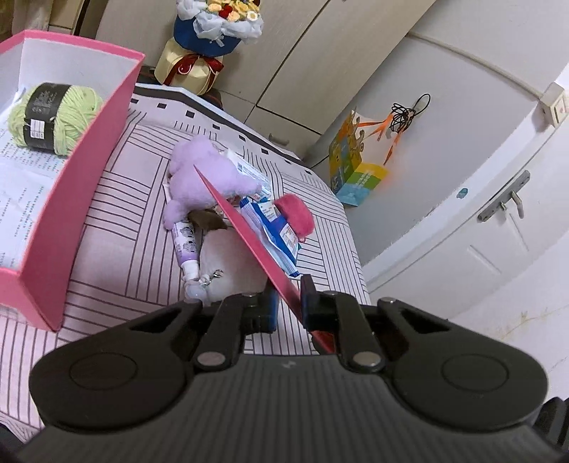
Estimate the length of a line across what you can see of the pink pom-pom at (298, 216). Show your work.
Physical size ≈ 6.5 cm
Edge pixels: (283, 195), (310, 234)
Apparent size = sqrt((310 - 283)^2 + (234 - 195)^2) = 47 px
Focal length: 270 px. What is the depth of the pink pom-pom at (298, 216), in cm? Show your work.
Distance = focal length * physical size / apparent size = 270 * 6.5 / 47 = 37.3 cm
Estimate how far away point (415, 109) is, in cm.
75.7
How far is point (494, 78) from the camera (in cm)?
49.7
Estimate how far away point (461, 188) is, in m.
0.572
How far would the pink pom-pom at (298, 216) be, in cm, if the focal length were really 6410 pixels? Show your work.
Distance = focal length * physical size / apparent size = 6410 * 6.5 / 47 = 886.5 cm
